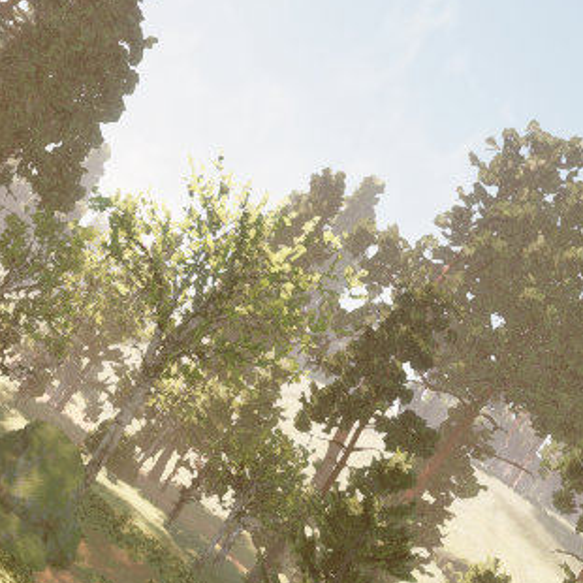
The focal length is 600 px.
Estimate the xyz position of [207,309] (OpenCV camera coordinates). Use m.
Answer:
(-5.55, 1.13, 37.76)

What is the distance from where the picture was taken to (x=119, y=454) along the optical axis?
147ft

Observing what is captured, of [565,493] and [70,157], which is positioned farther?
[565,493]

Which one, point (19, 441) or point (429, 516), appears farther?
point (429, 516)

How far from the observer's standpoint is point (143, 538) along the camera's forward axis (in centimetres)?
3473

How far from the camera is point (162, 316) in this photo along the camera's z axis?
3343 centimetres

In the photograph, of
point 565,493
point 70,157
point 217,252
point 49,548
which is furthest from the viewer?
point 565,493

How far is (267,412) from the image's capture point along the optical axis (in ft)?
165

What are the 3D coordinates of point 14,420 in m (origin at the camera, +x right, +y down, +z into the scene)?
(-20.29, 9.38, 40.98)

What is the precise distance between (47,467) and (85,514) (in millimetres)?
5039

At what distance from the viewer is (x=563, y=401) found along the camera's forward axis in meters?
51.0

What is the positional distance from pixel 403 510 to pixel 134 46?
3578cm

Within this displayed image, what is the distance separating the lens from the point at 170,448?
2461 inches

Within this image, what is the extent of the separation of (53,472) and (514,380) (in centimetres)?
4111

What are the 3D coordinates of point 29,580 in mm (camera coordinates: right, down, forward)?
(-11334, 12407, 24274)

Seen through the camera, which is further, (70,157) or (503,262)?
(503,262)

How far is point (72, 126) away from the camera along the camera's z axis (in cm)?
3771

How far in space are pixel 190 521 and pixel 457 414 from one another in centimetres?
2855

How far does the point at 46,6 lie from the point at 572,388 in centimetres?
5000

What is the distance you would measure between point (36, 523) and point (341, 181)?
54564mm

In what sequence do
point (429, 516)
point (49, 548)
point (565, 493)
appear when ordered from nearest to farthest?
point (49, 548) → point (565, 493) → point (429, 516)

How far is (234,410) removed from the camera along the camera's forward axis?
48.9 metres

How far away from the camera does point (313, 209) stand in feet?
225
